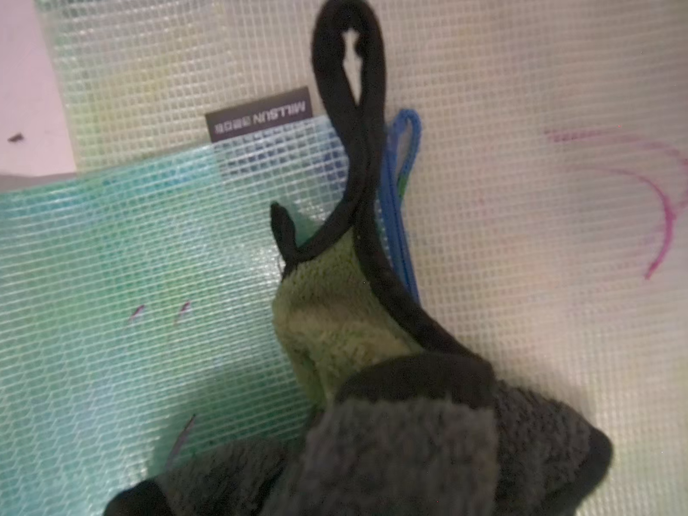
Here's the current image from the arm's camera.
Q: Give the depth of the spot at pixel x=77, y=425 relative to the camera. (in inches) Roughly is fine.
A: 4 inches
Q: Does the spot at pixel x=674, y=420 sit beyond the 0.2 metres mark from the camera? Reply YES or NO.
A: NO
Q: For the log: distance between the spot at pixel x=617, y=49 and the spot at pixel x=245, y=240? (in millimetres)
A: 153 millimetres
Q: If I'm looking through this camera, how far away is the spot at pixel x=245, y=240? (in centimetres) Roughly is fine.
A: 11 centimetres
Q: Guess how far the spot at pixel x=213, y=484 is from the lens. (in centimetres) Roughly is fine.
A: 9 centimetres
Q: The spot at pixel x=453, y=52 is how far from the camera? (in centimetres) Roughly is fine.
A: 11 centimetres
